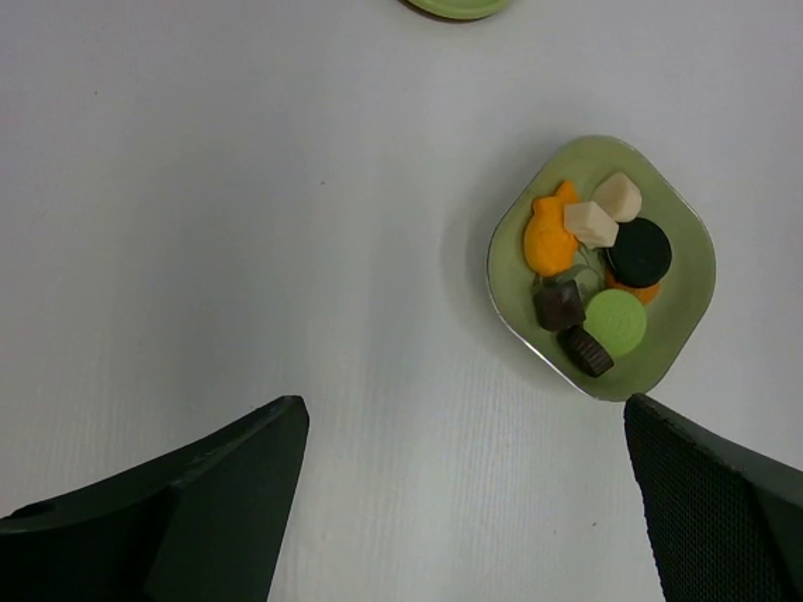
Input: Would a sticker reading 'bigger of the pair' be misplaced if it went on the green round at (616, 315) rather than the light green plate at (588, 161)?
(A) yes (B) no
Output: (A) yes
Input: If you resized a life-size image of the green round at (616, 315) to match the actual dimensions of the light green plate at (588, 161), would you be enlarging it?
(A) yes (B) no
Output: (A) yes
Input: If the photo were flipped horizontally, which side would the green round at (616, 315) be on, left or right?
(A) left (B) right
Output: (A) left
